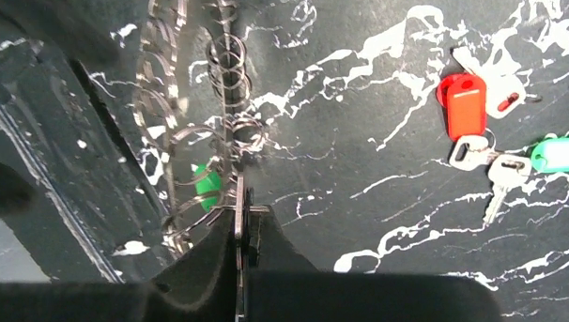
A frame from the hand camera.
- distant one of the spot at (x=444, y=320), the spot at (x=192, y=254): the spot at (x=192, y=254)
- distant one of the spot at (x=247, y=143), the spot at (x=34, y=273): the spot at (x=34, y=273)
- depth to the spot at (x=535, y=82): 24.8 centimetres
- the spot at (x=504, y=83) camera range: 24.6 centimetres
